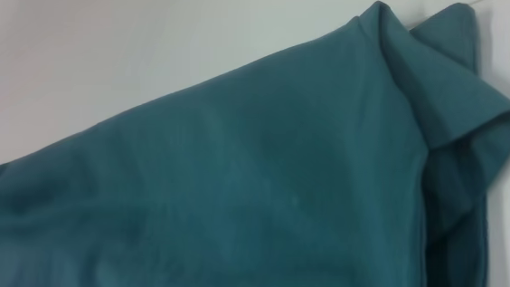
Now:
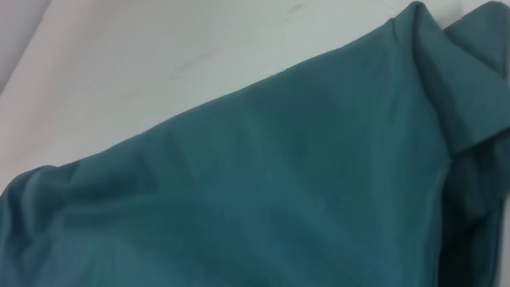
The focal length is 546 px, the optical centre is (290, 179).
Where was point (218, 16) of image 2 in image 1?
[159, 77]
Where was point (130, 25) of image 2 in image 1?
[44, 70]
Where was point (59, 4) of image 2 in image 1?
out of view
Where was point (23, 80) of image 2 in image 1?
out of view
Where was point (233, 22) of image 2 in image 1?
[179, 87]
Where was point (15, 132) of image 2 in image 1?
out of view
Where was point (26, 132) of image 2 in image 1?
out of view
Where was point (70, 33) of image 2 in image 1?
out of view
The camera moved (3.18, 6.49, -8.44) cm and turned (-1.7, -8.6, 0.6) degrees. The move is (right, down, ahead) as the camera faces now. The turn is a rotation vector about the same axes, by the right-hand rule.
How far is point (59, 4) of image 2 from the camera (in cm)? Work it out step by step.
In image 1: out of view, so can't triangulate
Estimated depth ≈ 106.7 cm
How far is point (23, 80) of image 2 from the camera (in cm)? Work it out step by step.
In image 1: out of view, so can't triangulate
Estimated depth ≈ 92.7 cm
